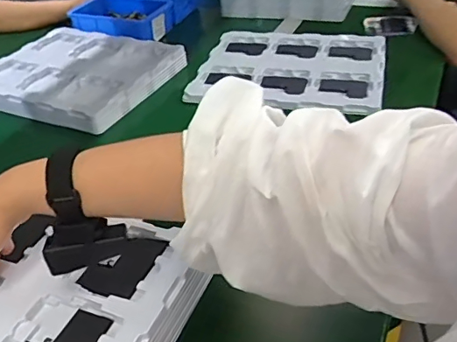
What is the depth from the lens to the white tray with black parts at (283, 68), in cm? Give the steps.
Edge pixels: (198, 68), (384, 77)
Physical span across the line of sight ≈ 33.8 cm
Apparent span = √((384 - 198)² + (77 - 68)²) = 186 px
Focal length ≈ 490 px
Distance from the camera = focal length · physical span / apparent span = 490 · 33.8 / 186 = 89.0 cm
